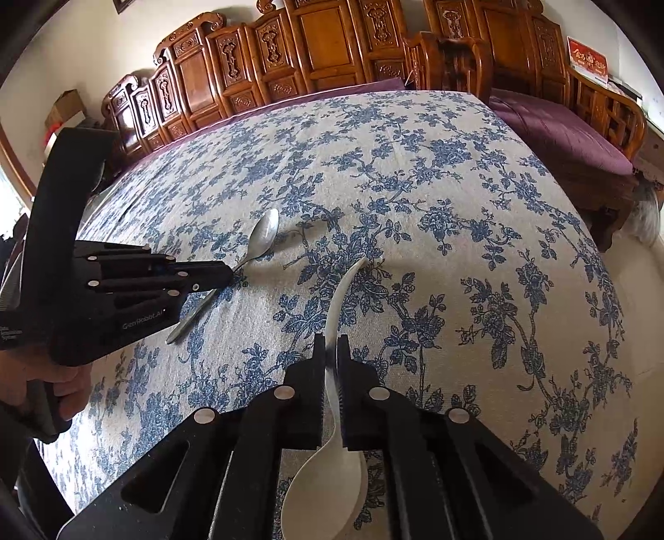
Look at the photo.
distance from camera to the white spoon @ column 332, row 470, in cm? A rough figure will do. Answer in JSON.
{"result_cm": 10}
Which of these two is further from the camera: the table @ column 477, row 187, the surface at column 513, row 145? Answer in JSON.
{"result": "surface at column 513, row 145"}
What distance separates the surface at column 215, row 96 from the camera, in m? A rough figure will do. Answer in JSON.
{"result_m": 0.96}
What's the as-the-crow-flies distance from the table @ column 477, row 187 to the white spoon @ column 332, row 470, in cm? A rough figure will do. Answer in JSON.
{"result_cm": 24}
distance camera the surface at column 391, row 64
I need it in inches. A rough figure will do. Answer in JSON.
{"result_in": 30}
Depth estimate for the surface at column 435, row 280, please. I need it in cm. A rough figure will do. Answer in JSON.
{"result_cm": 16}
